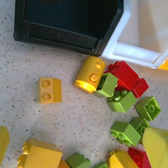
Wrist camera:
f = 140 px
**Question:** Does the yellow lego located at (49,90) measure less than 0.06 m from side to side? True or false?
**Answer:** true

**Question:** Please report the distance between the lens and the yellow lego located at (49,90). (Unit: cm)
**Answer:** about 16.7 cm

